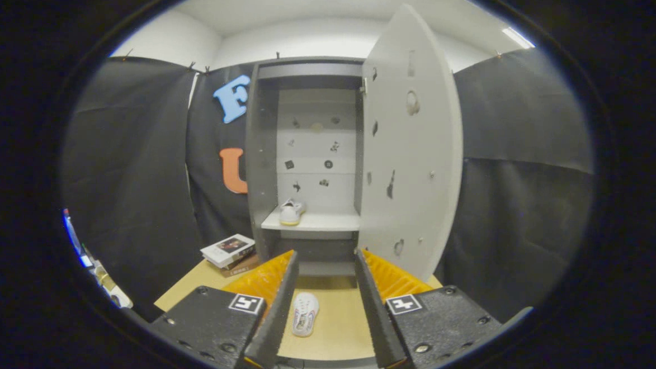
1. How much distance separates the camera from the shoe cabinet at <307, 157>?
I'd say 0.767 m.
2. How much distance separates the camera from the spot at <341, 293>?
I'd say 0.554 m.
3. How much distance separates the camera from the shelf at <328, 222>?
I'd say 0.609 m.
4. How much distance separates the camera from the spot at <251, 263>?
I'd say 0.665 m.
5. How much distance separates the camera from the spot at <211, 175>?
I'd say 0.865 m.
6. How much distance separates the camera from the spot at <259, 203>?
I'd say 0.553 m.
